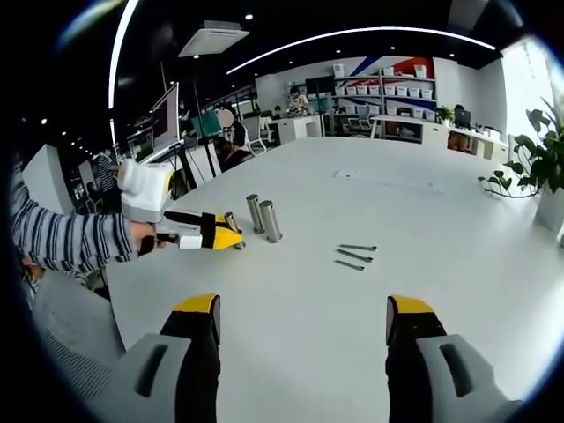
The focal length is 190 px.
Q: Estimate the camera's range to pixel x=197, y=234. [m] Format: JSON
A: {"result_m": 0.217}
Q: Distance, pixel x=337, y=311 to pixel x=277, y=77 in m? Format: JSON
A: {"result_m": 6.680}
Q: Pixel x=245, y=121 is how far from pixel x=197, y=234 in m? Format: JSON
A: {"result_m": 2.813}
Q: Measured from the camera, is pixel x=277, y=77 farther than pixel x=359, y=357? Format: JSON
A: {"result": true}
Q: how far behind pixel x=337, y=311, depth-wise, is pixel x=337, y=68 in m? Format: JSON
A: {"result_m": 3.796}
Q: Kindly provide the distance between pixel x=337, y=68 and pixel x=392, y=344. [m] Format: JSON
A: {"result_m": 5.901}
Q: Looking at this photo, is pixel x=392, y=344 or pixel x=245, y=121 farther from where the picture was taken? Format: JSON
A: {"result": "pixel x=245, y=121"}
